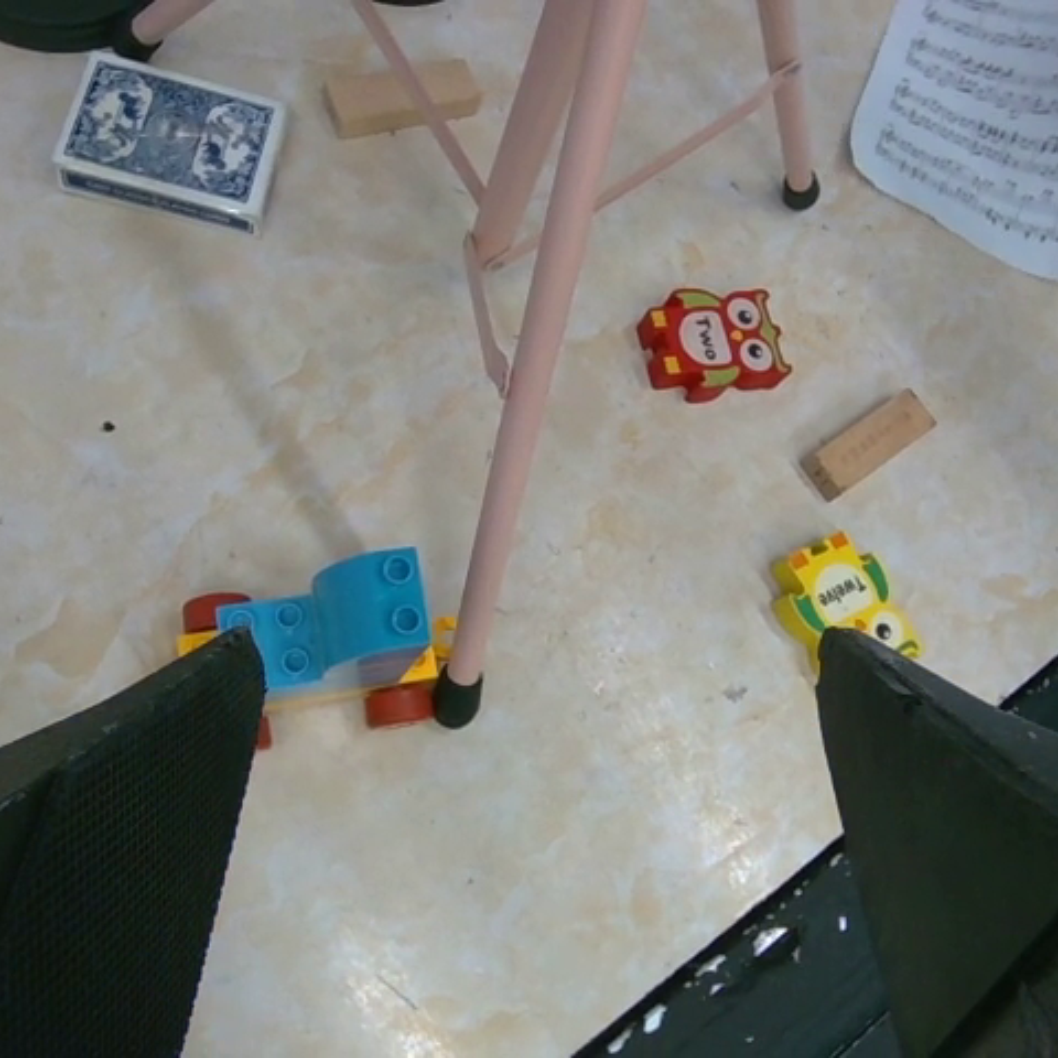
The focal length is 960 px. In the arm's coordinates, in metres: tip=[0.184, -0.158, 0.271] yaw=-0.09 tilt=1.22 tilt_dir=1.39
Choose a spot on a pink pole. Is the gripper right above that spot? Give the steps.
Pink pole: at (488, 545)
Going straight down, the gripper lands at: (391, 786)
Error right in the picture ≈ 0.023 m
Error up in the picture ≈ 0.077 m
Picture right, in the arm's axes = (cos(yaw), sin(yaw)) = (cos(-0.09), sin(-0.09)) = (0.996, -0.090)
Picture up, in the arm's axes = (-sin(yaw), cos(yaw)) = (0.090, 0.996)
Move = error right × picture right + error up × picture up = 0.023 × (0.996, -0.090) + 0.077 × (0.090, 0.996) = (0.030, 0.075) m
New position = tip + move = (0.184, -0.158) + (0.030, 0.075) = (0.214, -0.083) m
Distance to move = √(0.030² + 0.075²) = 0.081 m
Lined up (within 0.02 m)? 0.081 ≥ 0.02, so no
